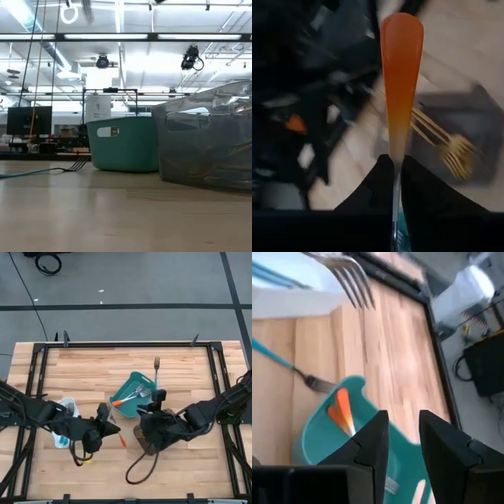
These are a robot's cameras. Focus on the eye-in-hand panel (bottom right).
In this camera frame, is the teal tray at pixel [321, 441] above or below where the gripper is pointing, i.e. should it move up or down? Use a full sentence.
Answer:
For pointing at the teal tray at pixel [321, 441], the required shift in the wrist image is down.
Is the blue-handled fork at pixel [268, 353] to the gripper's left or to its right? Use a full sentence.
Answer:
Horizontally, the blue-handled fork at pixel [268, 353] is offset from the gripper to the left.
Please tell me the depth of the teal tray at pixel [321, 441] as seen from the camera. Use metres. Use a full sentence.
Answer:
Seen from the camera, the teal tray at pixel [321, 441] lies at a depth of 0.331 metres.
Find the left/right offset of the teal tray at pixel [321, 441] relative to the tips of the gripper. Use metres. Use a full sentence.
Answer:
I need to move sideways to line up with the teal tray at pixel [321, 441], and the move is 0.106 metres left.
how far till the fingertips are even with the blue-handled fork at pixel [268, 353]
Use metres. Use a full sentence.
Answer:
The gripper's remaining advance to be level with the blue-handled fork at pixel [268, 353] is 0.230 metres.
